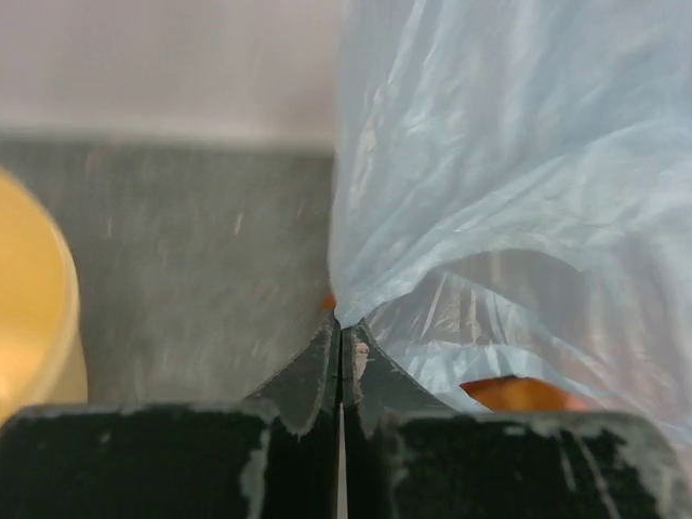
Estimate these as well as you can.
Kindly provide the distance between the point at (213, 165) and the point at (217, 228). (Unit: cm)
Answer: 10.3 centimeters.
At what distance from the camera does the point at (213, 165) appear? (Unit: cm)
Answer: 64.1 centimeters.
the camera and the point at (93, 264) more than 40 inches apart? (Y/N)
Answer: N.
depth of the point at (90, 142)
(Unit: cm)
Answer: 59.6 centimeters.
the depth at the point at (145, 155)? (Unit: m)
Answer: 0.613 meters.
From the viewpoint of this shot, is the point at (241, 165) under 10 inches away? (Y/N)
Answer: N.
